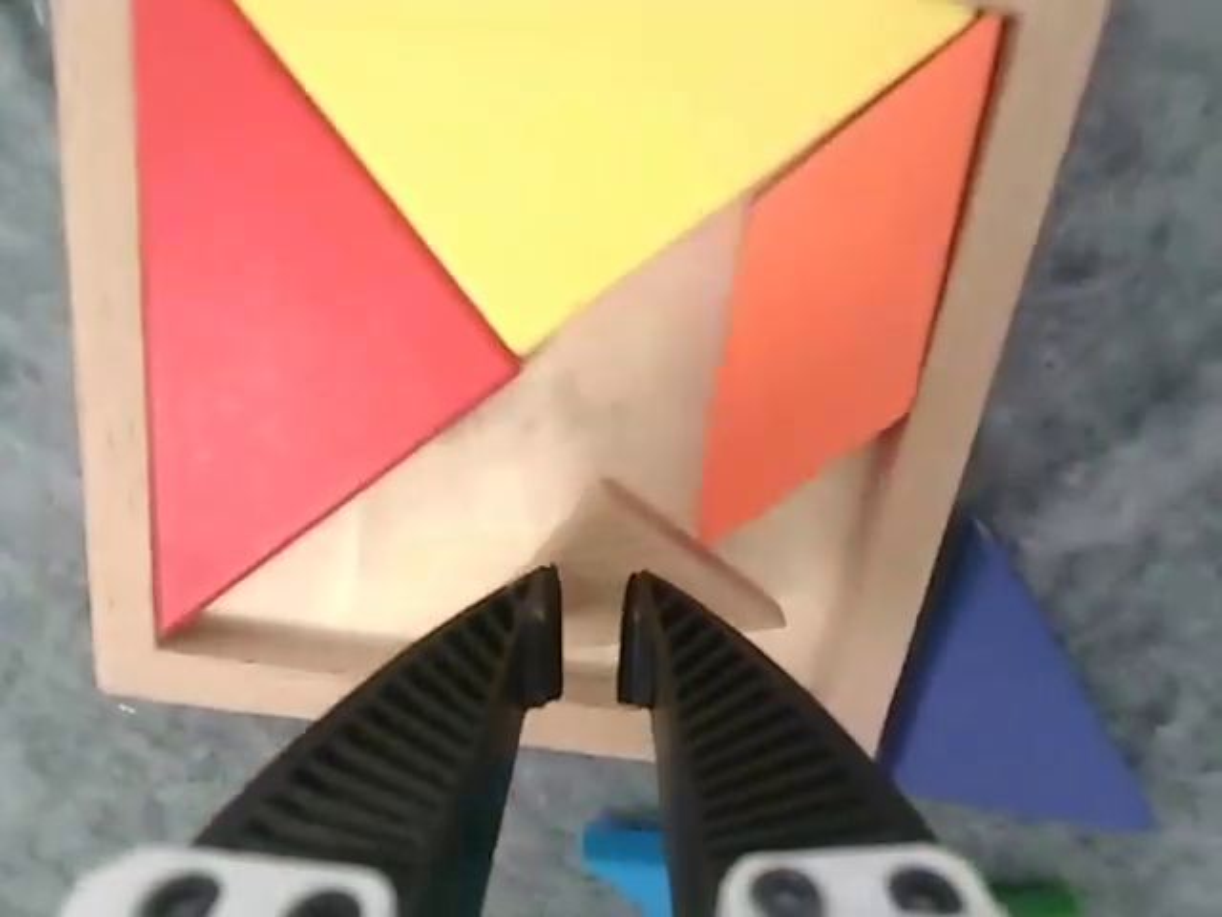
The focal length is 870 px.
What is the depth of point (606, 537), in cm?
13.0
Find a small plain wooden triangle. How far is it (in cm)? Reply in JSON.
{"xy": [669, 553], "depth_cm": 13.1}
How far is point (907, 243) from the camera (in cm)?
11.1
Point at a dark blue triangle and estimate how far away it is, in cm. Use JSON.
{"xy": [1003, 705], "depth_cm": 13.4}
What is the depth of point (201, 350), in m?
0.12
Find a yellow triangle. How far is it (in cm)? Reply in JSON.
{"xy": [573, 134], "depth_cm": 10.5}
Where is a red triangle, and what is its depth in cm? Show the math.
Location: (268, 323)
Endpoints: (143, 316), (469, 303)
Apparent span = √((469 - 143)² + (316 - 303)²) = 326 px
Real span ≈ 4.3 cm
Distance from the camera = focal length × real span / apparent span = 870 × 4.3 / 326 = 11.5 cm
